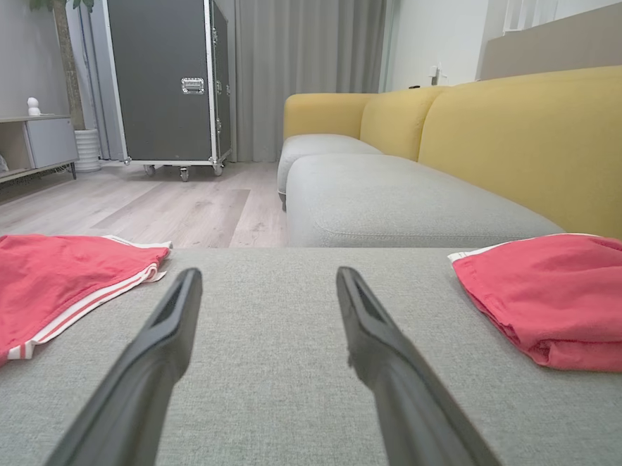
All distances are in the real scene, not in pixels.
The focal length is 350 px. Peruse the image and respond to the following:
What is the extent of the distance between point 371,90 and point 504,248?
369.4cm

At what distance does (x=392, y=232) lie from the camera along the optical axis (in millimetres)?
710

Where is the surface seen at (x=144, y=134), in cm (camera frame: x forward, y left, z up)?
(251.4, 125.9, 75.1)

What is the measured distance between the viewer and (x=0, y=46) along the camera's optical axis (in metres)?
2.203

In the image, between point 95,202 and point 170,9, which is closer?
point 95,202

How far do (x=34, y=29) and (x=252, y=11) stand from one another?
191.6 cm

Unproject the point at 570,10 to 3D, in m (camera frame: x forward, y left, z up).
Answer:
(1.662, -1.153, 0.990)

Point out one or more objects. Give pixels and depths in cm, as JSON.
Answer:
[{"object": "yellow backrest", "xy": [576, 144], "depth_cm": 83.9}, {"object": "black wheeled case", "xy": [161, 81], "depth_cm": 240.6}]

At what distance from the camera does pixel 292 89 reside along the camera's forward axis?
3613 mm

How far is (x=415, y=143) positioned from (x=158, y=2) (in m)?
1.948

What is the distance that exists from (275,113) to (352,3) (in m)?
1.240

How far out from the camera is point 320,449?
20.0 centimetres

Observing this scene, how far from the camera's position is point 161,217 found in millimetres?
1779

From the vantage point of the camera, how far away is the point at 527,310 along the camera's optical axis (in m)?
0.309

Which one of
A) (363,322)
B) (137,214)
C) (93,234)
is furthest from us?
(137,214)

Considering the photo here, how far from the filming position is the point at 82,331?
0.279 meters

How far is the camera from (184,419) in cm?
20.8

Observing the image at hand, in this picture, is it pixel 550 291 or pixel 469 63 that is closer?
pixel 550 291
